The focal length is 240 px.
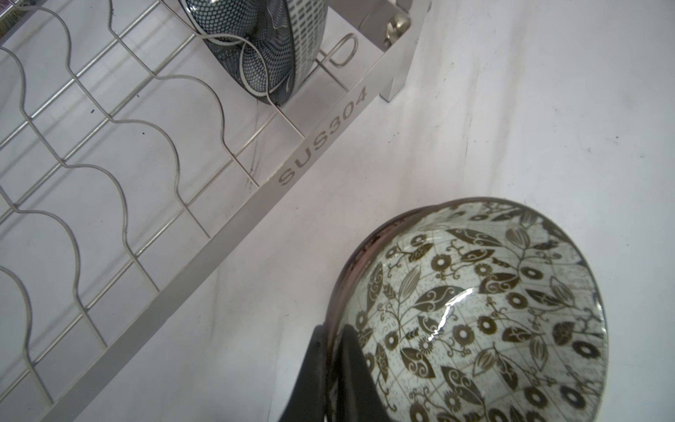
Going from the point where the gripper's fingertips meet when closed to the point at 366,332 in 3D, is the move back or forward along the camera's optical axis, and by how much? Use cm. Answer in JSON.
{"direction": "forward", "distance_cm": 1.9}

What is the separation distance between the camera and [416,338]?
4.95 inches

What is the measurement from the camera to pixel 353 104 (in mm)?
126

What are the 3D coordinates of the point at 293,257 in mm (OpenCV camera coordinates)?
(-30, 36, 172)

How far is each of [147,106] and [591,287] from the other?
0.969 feet

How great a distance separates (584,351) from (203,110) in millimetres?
265

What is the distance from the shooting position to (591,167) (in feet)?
0.555

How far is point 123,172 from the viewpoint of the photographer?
0.186 metres

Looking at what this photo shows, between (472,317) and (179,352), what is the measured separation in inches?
7.57

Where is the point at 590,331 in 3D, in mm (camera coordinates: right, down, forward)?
(109, 50, 100)

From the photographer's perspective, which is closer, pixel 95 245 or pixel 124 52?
pixel 95 245

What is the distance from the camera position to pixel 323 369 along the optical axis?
0.237 ft

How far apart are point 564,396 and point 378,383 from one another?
0.081 m

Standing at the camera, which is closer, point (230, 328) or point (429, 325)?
point (429, 325)

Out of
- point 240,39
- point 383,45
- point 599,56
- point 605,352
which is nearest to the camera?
point 605,352

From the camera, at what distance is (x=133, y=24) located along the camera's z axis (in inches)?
7.96

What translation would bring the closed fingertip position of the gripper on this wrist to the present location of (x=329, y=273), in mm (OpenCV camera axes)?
(-3, -5, 75)

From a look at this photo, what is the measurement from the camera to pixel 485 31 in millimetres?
189

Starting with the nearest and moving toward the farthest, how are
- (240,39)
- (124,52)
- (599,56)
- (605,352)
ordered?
(605,352)
(240,39)
(599,56)
(124,52)

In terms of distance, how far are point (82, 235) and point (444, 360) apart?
26.2 centimetres

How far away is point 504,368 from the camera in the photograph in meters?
0.119

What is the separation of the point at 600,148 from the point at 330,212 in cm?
20.0

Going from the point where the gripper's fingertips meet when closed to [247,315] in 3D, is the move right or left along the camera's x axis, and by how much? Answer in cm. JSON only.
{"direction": "left", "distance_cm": 6.1}

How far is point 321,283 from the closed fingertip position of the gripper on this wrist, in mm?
74

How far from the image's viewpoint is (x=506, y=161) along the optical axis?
0.568 feet

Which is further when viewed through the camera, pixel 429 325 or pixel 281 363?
pixel 281 363

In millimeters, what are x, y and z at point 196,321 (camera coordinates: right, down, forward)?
(-99, 78, 169)
